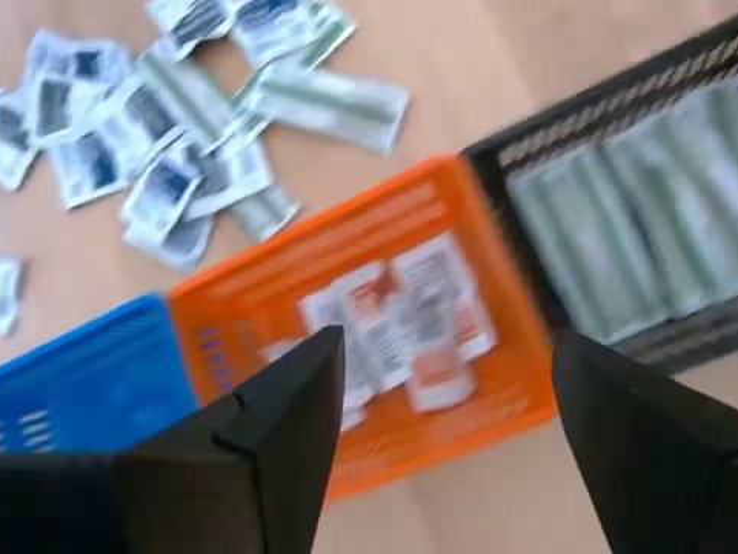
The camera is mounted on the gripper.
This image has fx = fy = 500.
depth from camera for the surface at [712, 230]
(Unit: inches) 8.2 in
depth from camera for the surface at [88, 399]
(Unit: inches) 12.3 in
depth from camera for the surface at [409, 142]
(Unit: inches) 10.5 in
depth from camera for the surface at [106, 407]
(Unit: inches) 12.1 in
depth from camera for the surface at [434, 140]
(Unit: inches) 10.4 in
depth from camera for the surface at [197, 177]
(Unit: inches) 11.6 in
